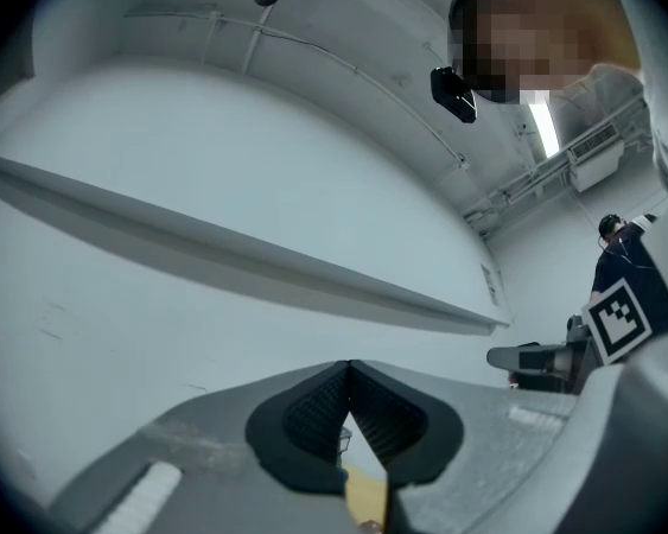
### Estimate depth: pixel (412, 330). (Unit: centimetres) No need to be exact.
~97 cm

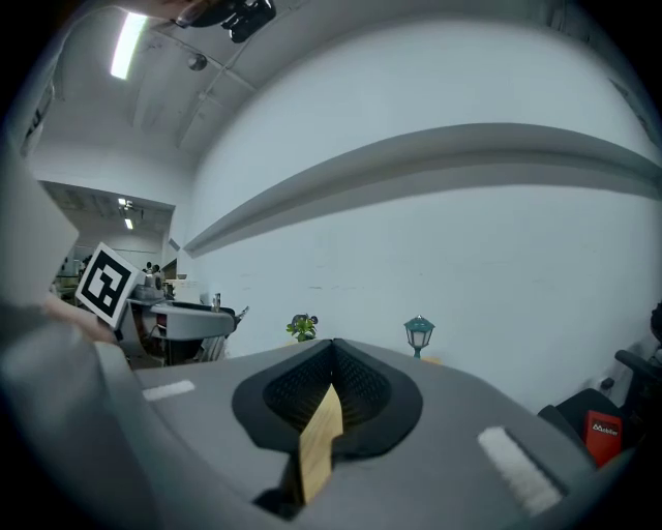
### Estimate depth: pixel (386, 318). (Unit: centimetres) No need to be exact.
~56 cm

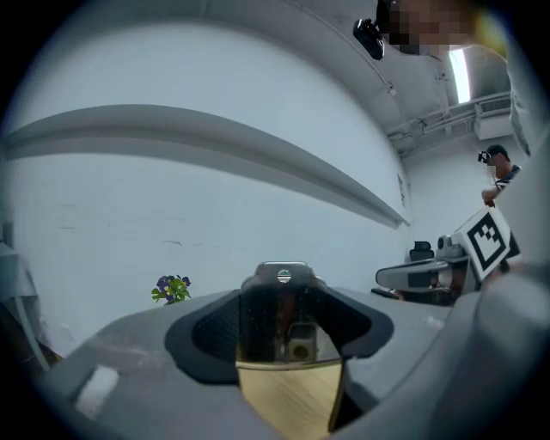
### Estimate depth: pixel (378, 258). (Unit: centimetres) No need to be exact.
~123 cm

